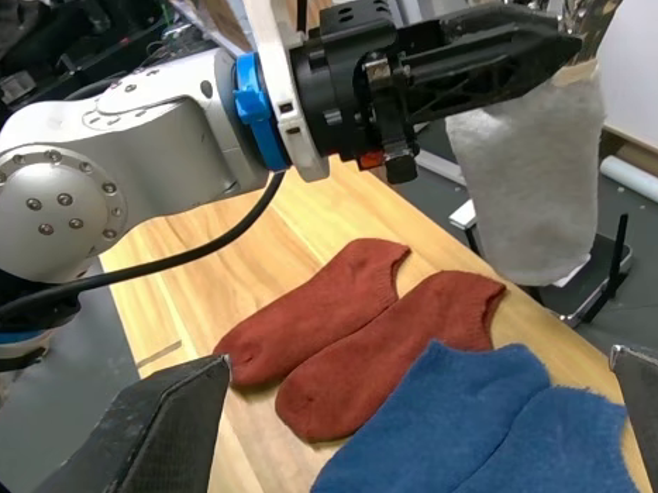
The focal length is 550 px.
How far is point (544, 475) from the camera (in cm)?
31.4
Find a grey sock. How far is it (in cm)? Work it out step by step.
Pixel: (533, 172)
Opposite edges: (473, 204), (598, 167)
Size in pixels = √((598 − 473)² + (204 − 167)²) = 130 px
Real size ≈ 7.6 cm
Depth = focal length × real size / size in pixels = 550 × 7.6 / 130 = 32.2 cm
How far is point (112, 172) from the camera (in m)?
0.221
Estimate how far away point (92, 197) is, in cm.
22.2
